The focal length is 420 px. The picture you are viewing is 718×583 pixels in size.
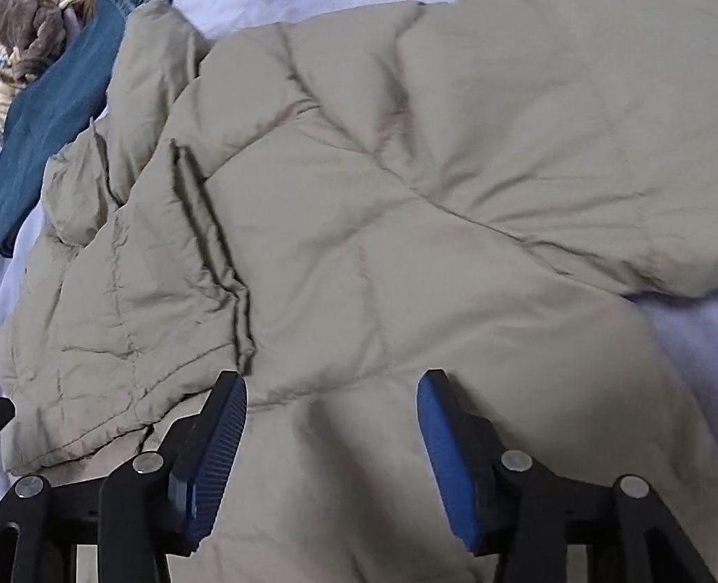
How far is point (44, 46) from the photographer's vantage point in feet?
1.487

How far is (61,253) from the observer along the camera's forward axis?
30.7 centimetres

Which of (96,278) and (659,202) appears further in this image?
(96,278)

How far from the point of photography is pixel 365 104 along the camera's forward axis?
0.540 ft

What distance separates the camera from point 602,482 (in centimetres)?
10.0

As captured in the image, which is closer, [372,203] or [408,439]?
[408,439]

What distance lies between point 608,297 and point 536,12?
12.4 cm

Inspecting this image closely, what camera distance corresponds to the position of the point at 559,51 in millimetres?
134

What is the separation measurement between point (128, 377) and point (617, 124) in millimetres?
283

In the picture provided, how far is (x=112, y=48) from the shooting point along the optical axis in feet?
1.265

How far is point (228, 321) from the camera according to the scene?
0.194 metres

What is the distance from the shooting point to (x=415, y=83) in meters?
0.151

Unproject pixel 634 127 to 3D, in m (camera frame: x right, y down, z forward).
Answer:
(0.098, -0.056, 0.116)

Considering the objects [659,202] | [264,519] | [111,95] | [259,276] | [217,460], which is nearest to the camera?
[217,460]

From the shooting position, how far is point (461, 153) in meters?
0.142

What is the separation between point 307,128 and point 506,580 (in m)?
0.179

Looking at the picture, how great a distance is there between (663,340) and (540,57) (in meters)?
0.117

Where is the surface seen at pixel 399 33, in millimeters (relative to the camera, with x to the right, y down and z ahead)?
(21, -121, 172)

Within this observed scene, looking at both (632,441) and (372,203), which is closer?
(632,441)

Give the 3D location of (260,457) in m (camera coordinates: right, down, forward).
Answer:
(-0.038, 0.067, 0.156)

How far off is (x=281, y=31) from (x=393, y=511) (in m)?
0.247

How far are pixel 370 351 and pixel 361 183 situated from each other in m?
0.065

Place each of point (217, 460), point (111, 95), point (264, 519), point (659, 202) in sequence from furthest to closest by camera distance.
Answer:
point (111, 95) > point (264, 519) > point (659, 202) > point (217, 460)
